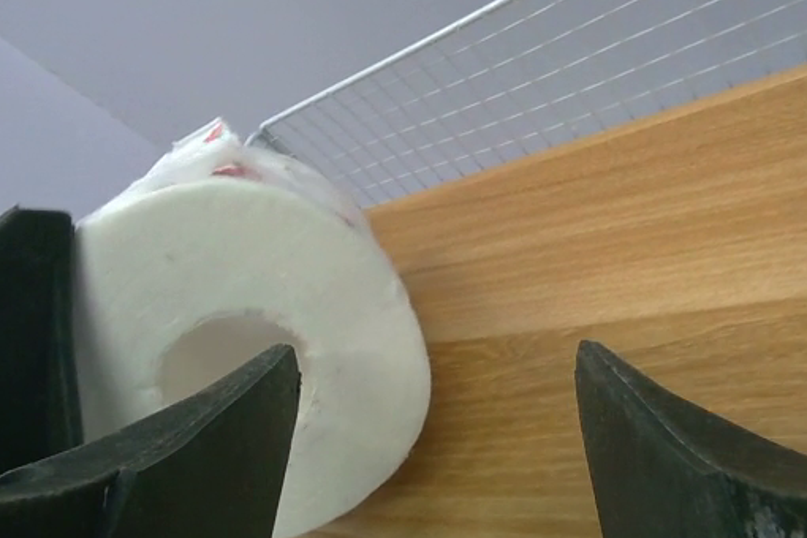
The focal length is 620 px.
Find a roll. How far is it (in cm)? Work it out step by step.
Position in the image: (204, 272)
Opposite edges: (76, 253), (416, 434)
Apparent size = sqrt((416 - 76)**2 + (434 - 253)**2) = 385 px
Actual size ~ 10.7 cm
Distance from the camera = focal length * actual size / apparent size = 620 * 10.7 / 385 = 17.2 cm
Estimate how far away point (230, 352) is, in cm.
17.1
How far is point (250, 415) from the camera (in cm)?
11.4
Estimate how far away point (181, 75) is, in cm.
63.6
